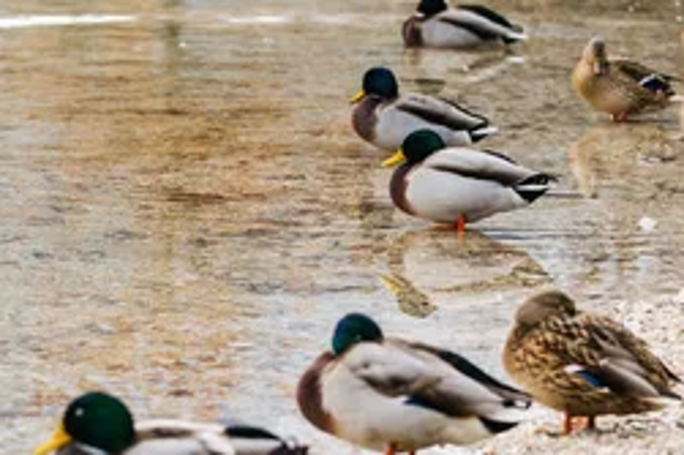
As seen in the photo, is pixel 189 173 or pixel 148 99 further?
pixel 148 99

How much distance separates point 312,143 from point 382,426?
1112 centimetres

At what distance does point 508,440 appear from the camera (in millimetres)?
14036

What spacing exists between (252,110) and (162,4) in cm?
924

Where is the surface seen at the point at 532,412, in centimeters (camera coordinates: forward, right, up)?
(1462, 62, -61)

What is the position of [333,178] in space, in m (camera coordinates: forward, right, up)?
(22.16, -0.04, 0.24)

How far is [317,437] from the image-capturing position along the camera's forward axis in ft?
45.6

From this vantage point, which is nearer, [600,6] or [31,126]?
[31,126]

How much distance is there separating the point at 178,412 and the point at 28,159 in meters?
8.40

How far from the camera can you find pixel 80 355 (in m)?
15.5

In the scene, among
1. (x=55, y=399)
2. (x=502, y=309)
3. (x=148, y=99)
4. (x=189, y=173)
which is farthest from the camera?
(x=148, y=99)

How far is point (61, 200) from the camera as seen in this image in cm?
2060

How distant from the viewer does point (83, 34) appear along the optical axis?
104 ft

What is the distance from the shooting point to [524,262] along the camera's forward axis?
1879 centimetres

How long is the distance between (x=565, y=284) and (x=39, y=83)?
967cm

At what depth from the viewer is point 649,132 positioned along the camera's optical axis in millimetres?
25131

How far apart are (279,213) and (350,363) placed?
7.36 meters

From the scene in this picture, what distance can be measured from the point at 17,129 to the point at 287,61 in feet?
18.2

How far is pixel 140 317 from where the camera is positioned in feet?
54.3

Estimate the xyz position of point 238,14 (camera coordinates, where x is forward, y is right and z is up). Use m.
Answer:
(34.01, -0.79, 1.62)

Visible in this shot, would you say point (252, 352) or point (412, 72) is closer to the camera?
point (252, 352)

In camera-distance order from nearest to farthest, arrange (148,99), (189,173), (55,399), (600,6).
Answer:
(55,399), (189,173), (148,99), (600,6)

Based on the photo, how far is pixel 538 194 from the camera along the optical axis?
1952 centimetres
